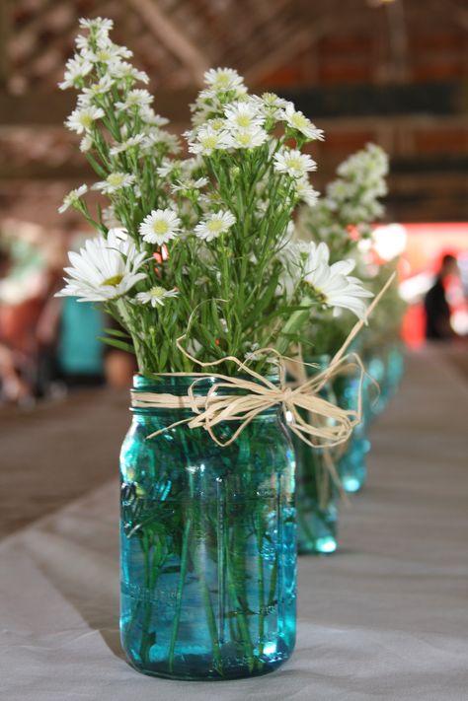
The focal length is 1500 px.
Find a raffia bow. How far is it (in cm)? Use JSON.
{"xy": [266, 395], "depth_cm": 65.7}
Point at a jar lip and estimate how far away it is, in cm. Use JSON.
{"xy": [187, 382], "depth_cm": 65.9}
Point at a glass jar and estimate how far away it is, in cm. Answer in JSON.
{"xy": [206, 544], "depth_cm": 64.9}
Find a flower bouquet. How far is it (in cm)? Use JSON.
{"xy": [203, 354], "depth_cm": 67.6}
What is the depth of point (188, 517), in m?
0.650
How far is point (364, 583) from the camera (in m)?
0.816
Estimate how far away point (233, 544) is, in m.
0.653
